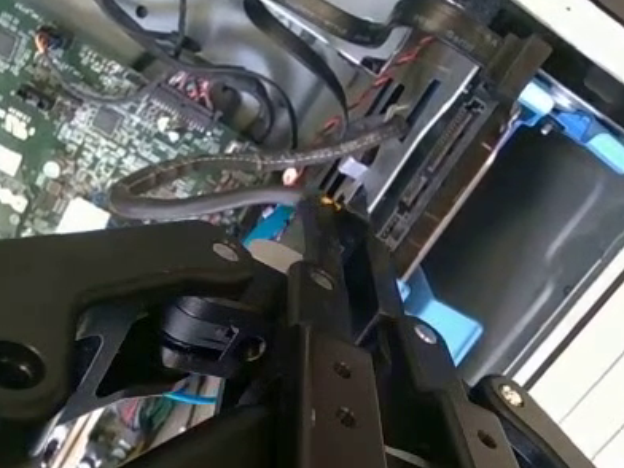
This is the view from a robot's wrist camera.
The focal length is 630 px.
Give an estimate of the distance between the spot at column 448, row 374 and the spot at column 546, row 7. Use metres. 0.105
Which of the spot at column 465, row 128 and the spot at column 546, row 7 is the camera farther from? spot at column 465, row 128
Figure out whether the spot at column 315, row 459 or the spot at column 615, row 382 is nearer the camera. spot at column 315, row 459
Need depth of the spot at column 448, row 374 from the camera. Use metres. 0.118
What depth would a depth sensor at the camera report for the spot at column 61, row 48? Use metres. 0.313
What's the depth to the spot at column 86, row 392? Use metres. 0.095
